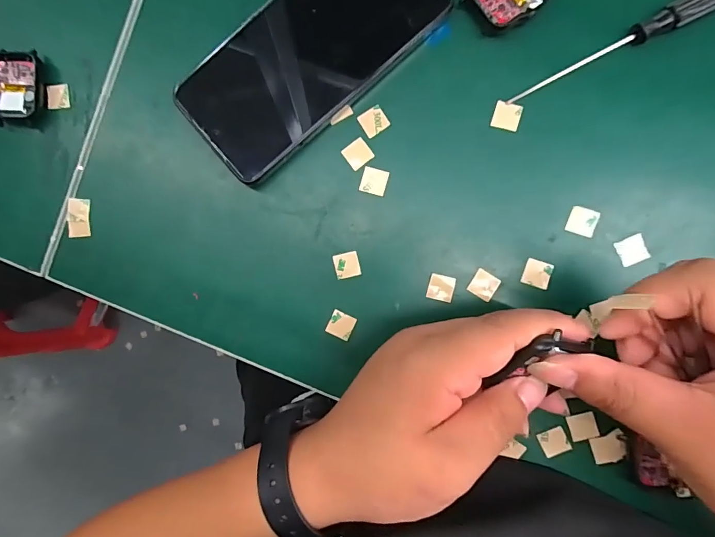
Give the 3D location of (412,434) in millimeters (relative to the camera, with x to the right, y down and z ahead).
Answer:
(23, 72, 179)

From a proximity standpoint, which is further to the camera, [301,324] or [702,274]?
[301,324]

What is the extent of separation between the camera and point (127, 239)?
0.26 metres

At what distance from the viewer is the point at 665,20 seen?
241 millimetres

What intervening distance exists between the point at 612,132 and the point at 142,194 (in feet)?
0.96

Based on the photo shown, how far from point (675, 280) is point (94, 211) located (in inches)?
12.49

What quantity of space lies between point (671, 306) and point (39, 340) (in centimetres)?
97.5

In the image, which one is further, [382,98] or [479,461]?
[382,98]

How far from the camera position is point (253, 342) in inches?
10.06

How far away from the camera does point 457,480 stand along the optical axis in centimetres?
18.2

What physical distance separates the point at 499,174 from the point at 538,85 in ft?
0.18

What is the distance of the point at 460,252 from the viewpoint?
0.25 metres

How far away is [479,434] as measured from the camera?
0.609ft

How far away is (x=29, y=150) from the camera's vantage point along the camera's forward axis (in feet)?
1.03

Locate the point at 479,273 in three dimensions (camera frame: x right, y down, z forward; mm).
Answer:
(72, 3, 255)

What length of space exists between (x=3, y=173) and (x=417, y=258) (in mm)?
326

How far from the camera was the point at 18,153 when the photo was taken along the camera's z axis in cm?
30.6

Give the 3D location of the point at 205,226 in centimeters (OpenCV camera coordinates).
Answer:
(-10.0, -2.7, 25.9)

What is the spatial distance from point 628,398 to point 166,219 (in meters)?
0.27

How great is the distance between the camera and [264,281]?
0.837 feet

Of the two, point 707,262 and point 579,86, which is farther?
point 579,86
